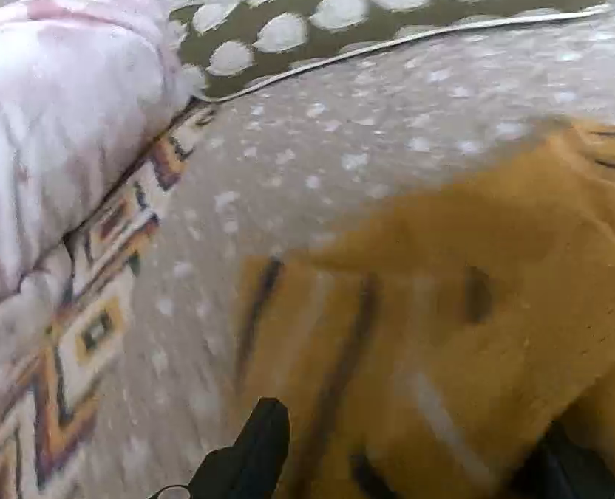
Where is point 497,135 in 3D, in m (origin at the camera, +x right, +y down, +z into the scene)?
(0.104, -0.066, 0.234)

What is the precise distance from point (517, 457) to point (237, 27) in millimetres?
374

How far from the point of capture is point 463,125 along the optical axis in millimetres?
252

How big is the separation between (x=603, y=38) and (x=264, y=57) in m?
0.28

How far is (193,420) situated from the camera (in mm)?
191

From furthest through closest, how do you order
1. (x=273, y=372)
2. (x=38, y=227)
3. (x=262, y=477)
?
1. (x=38, y=227)
2. (x=273, y=372)
3. (x=262, y=477)

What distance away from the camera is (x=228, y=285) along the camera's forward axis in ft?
0.80

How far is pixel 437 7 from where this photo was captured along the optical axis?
0.994 feet

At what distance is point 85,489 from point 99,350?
0.09 m

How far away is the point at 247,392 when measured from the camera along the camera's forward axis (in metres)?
0.16

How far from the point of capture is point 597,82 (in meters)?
0.23

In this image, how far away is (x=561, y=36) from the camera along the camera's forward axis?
283 mm

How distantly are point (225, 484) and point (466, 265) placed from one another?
12.0 cm

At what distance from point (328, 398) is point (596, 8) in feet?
1.13

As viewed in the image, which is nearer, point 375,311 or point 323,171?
point 375,311

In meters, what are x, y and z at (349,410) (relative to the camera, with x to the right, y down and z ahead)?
(0.012, 0.050, 0.136)

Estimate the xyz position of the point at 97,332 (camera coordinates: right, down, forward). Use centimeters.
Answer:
(-14.5, 5.2, 28.2)

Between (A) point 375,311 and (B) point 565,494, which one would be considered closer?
(B) point 565,494

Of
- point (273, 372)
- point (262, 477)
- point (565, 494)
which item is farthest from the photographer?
point (273, 372)

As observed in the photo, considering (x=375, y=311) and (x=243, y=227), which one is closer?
(x=375, y=311)

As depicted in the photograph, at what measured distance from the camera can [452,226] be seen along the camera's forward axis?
0.18 metres

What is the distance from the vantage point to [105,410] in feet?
0.73

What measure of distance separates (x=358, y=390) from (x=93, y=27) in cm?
39.4
